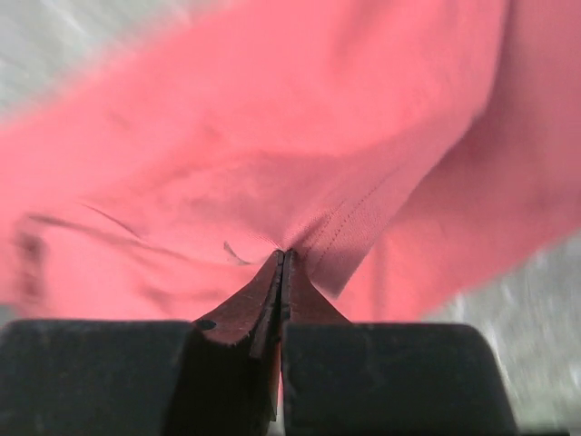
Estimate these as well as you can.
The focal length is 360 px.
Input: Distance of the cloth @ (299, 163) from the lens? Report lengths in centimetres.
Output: 26.1
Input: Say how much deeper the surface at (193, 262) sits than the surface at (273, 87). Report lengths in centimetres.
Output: 5.1
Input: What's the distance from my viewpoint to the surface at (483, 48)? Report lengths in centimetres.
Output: 19.6
